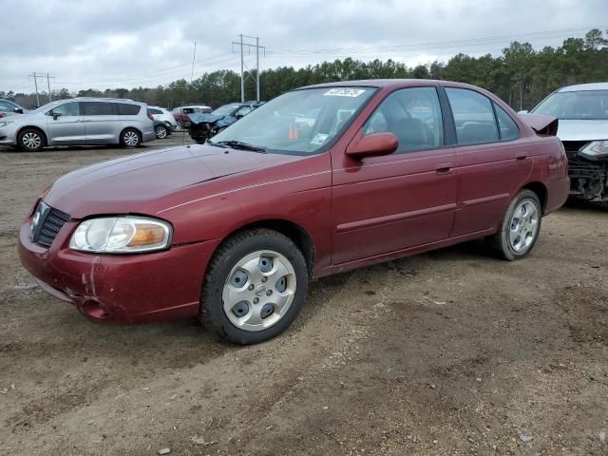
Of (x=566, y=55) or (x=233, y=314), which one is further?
(x=566, y=55)

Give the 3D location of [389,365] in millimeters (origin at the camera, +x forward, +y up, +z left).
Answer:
(3023, -772, -478)

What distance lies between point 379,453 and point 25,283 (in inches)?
128

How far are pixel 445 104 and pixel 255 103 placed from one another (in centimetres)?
1722

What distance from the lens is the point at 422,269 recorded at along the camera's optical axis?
470cm

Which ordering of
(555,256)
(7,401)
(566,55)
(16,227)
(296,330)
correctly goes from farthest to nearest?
(566,55)
(16,227)
(555,256)
(296,330)
(7,401)

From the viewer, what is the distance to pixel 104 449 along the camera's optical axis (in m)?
2.31

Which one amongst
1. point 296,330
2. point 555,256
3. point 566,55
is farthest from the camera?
point 566,55

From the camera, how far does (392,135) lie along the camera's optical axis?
3.49 meters

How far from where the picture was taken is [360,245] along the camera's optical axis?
12.0 ft

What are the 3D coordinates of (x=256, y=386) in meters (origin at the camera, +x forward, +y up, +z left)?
(2.81, -0.83, 0.25)

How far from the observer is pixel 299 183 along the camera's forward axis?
328 centimetres

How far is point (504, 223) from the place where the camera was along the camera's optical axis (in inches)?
187

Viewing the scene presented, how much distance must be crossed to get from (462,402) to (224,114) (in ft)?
55.3

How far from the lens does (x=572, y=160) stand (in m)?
6.99

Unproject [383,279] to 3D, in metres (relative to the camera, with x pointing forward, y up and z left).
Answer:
(4.42, -0.43, -0.65)

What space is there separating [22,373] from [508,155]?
3937 mm

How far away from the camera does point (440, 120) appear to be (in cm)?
420

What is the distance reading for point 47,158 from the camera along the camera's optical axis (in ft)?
45.2

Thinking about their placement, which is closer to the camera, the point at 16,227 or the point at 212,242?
the point at 212,242

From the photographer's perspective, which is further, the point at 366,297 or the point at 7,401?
the point at 366,297

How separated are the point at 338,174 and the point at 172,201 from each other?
3.67 feet

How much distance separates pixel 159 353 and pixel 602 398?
2.41 meters
